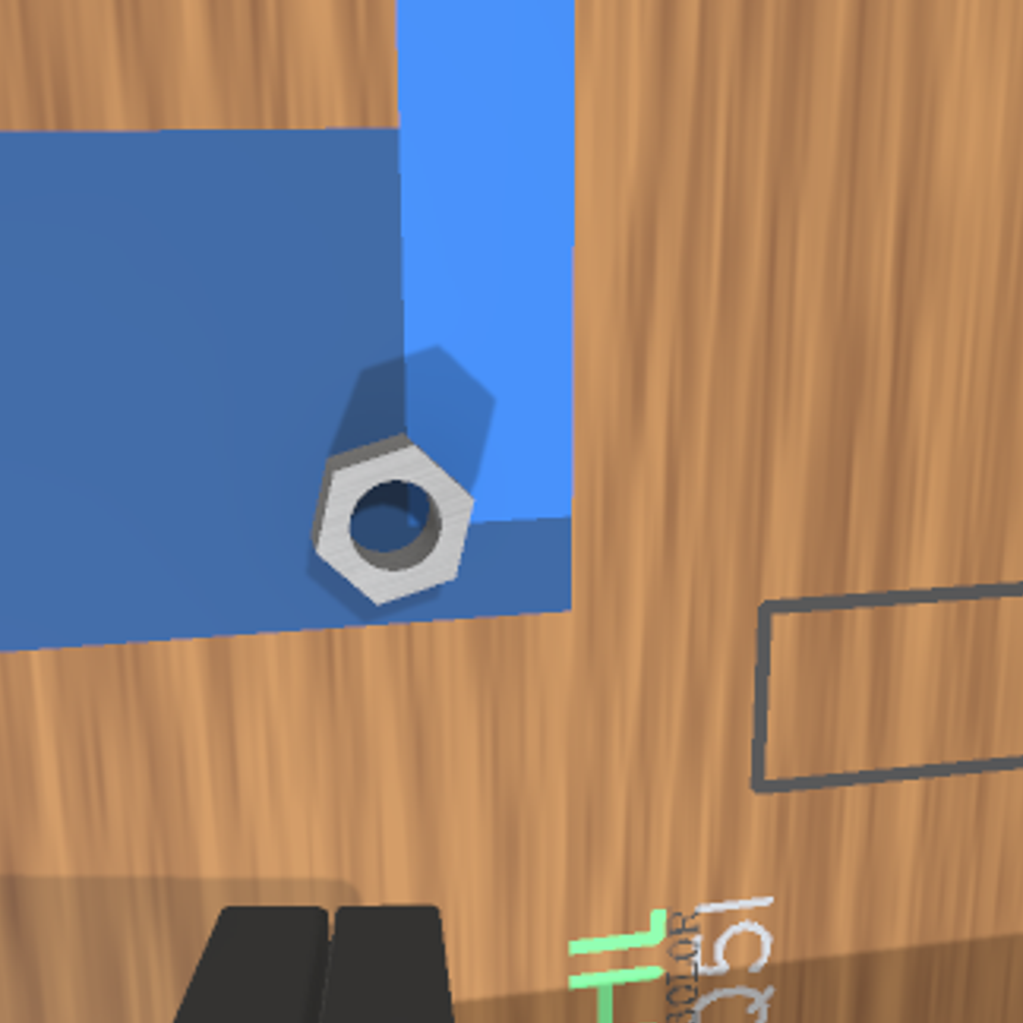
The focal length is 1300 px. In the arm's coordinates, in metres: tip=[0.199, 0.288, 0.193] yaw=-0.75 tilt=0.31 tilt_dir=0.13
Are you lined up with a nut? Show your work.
Nut: at (418, 554)
Going straight down, the gripper lands at: (271, 598)
Gap right in the picture: about 0.020 m
Gap up in the picture: about 0.006 m
Picture right, in the arm's axes = (cos(yaw), sin(yaw)) = (cos(-0.75), sin(-0.75)) = (0.732, -0.682)
Picture up, in the arm's axes = (-sin(yaw), cos(yaw)) = (0.682, 0.732)
Move = gap right * picture right + gap up * picture up = 0.020 * (0.732, -0.682) + 0.006 * (0.682, 0.732) = (0.019, -0.009) m
Goal = tip + move = (0.199, 0.288) + (0.019, -0.009) = (0.218, 0.279) m
Length of the move = sqrt(0.019^2 + (-0.009)^2) = 0.021 m
Lined up (within 0.02 m)? 0.021 >= 0.02, so no
